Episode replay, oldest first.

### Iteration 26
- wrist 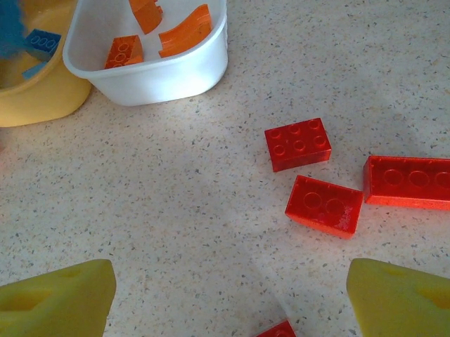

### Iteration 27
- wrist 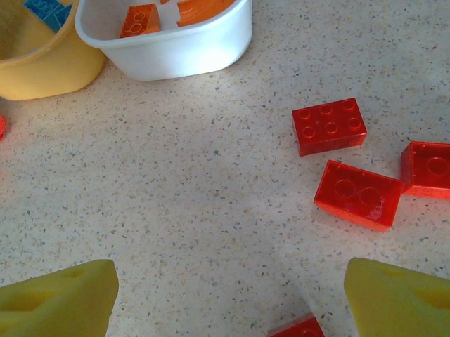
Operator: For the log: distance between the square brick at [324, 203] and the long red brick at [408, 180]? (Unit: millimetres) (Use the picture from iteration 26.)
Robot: They're about 59 millimeters apart.
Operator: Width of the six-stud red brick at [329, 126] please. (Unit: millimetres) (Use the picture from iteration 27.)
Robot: The six-stud red brick at [329, 126]: about 48 millimeters.
